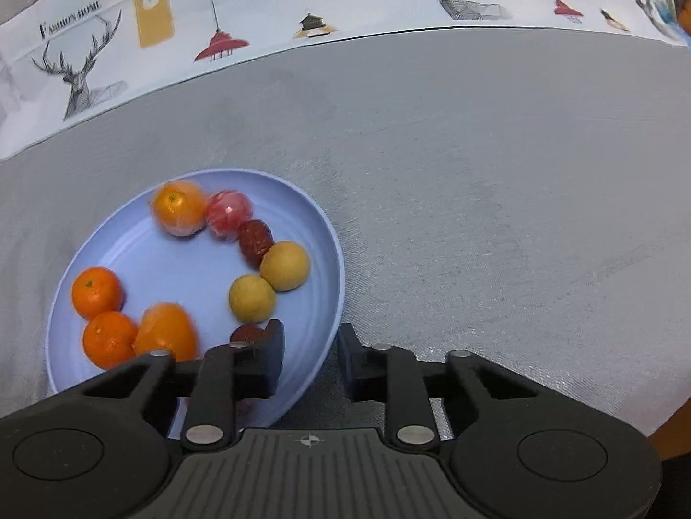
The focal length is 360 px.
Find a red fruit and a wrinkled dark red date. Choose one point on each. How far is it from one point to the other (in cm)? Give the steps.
Red fruit: pixel (230, 209), depth ~ 22.7 cm
Wrinkled dark red date: pixel (256, 239), depth ~ 21.4 cm
Difference across the image ~ 2.8 cm
Depth difference = 22.7 - 21.4 = 1.3 cm
Distance = sqrt(difference across the image**2 + depth difference**2) = sqrt(2.8**2 + 1.3**2) = 3.1 cm
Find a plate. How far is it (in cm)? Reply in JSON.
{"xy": [193, 272], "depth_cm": 22.9}
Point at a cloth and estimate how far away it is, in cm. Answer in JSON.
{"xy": [504, 185], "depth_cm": 22.9}
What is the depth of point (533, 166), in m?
0.23
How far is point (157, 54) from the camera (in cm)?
46.5
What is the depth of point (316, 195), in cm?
25.2
